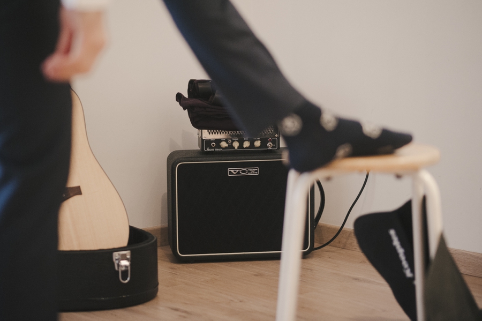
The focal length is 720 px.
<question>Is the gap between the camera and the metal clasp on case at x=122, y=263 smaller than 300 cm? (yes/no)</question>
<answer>yes</answer>
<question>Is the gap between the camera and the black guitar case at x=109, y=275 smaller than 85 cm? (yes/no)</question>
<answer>no</answer>
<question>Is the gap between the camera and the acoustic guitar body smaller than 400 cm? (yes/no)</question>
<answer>yes</answer>
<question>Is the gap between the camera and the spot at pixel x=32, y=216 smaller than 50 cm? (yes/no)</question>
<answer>no</answer>
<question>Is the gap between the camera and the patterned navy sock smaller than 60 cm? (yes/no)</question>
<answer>no</answer>
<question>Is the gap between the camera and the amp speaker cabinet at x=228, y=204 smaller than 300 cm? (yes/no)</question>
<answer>yes</answer>
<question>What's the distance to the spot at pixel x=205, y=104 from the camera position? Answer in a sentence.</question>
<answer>I'd say 208 cm.</answer>
